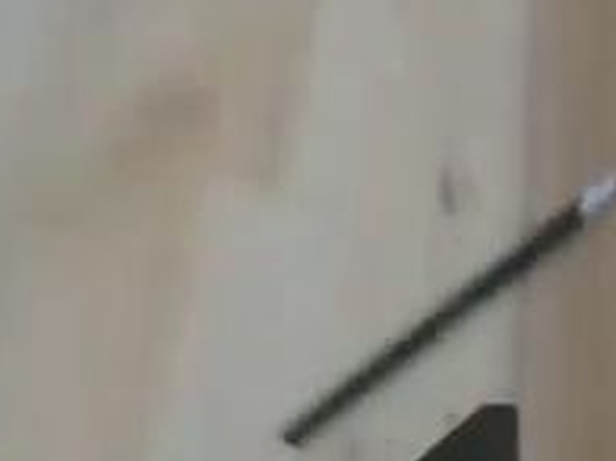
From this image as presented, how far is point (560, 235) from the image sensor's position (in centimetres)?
28.9

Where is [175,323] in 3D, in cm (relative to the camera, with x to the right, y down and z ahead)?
(-3.4, 2.6, 29.6)

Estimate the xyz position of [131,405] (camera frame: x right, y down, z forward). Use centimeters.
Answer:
(-4.4, 4.6, 28.4)

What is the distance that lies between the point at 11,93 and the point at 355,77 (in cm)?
10.8

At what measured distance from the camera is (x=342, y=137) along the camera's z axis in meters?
0.322

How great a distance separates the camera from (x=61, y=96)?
34.8 centimetres

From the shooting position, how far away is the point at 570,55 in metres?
0.325

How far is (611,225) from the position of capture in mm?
288

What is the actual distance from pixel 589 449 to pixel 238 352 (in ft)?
0.321

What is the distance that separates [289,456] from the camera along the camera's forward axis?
0.880 feet

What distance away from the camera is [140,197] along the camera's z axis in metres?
0.321

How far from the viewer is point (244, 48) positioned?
347 millimetres

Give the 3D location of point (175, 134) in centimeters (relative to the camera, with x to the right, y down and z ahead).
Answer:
(-3.8, -2.9, 33.3)

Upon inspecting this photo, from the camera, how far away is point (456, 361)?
0.899 ft

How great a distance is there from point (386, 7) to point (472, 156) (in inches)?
2.69
